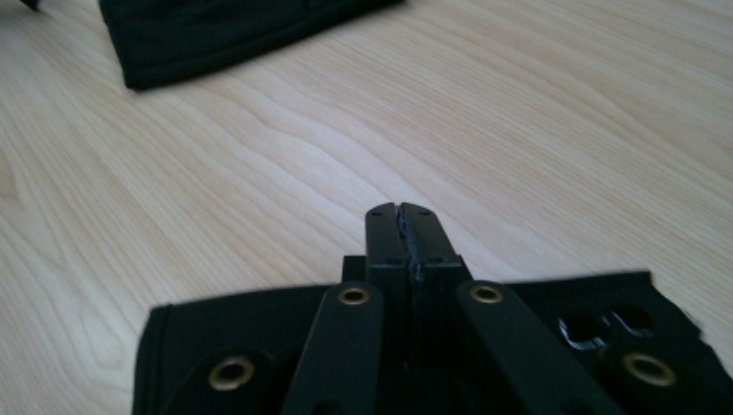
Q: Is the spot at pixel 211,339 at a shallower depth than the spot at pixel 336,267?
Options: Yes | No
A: Yes
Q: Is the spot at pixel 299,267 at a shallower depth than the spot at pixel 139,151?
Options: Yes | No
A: Yes
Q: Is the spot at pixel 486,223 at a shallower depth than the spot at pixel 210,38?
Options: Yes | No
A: Yes
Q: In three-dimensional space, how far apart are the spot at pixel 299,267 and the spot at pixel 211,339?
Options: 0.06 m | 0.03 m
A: 0.06 m
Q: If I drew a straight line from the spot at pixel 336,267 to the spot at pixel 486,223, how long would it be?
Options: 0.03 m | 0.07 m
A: 0.07 m
